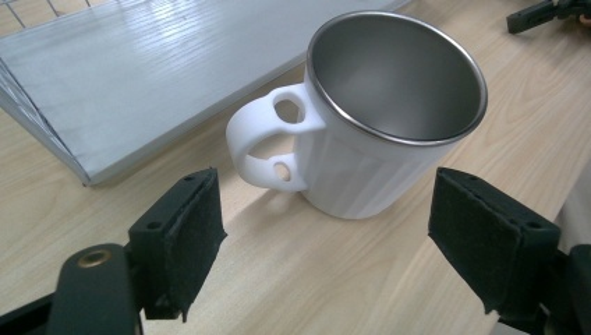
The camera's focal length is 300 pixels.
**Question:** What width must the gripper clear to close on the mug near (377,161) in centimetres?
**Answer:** 7.6 cm

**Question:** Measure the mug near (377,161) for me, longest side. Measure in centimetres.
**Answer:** 12.1 cm

